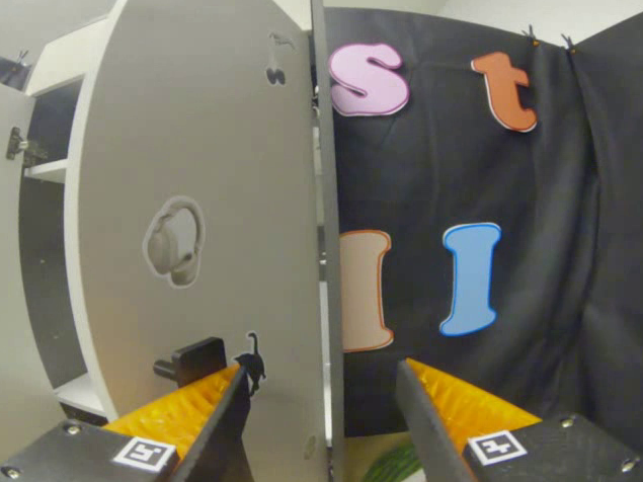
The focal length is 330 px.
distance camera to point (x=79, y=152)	9.3 centimetres.
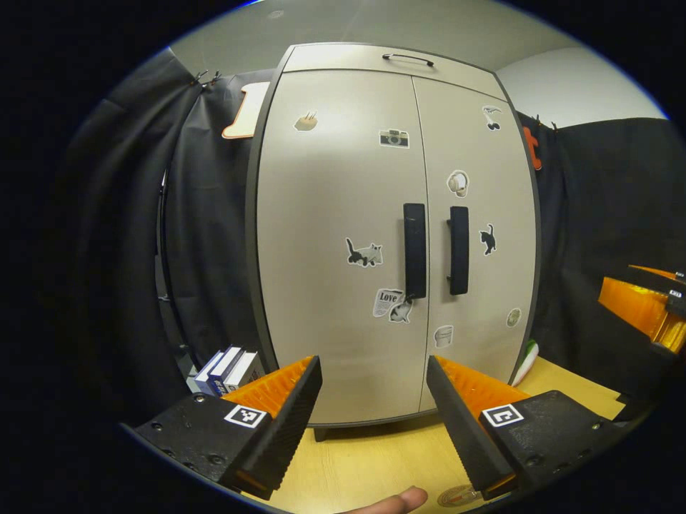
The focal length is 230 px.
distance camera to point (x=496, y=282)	34.0 centimetres.
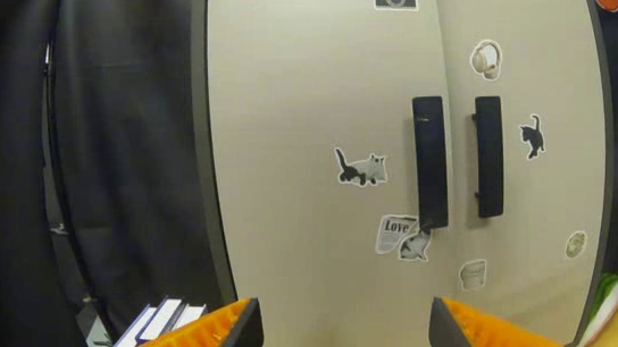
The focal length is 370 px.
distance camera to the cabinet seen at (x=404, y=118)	37.0 centimetres.
